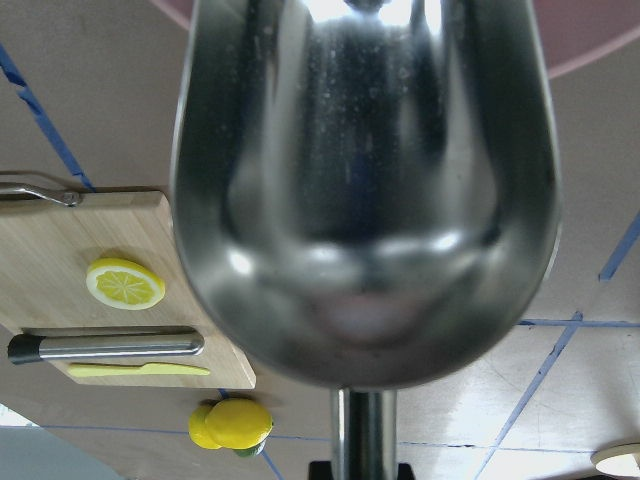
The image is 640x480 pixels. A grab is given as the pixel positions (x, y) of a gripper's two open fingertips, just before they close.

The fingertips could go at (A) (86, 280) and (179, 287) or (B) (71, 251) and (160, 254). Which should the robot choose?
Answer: A

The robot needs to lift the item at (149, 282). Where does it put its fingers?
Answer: [[79, 259], [179, 291]]

